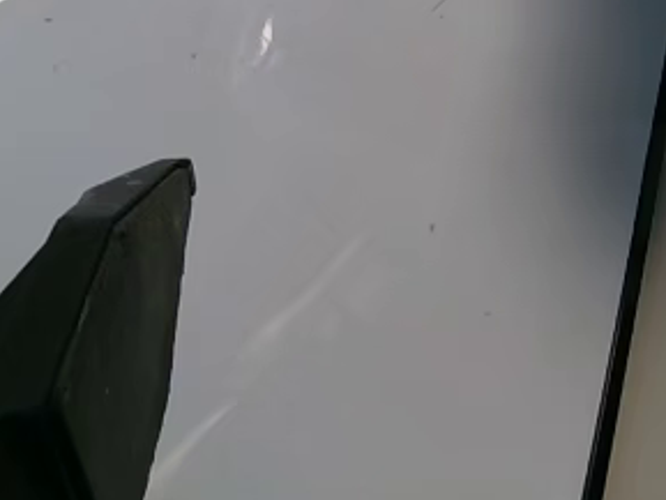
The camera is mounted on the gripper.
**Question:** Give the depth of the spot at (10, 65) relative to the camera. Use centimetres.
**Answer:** 15.1 cm

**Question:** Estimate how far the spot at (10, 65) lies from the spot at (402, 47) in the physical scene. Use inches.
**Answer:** 3.3 in

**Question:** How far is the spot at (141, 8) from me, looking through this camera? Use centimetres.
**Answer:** 16.8 cm

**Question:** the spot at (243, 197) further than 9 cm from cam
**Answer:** yes

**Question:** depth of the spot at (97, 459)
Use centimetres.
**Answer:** 8.8 cm

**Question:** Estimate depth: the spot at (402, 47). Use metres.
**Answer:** 0.199 m

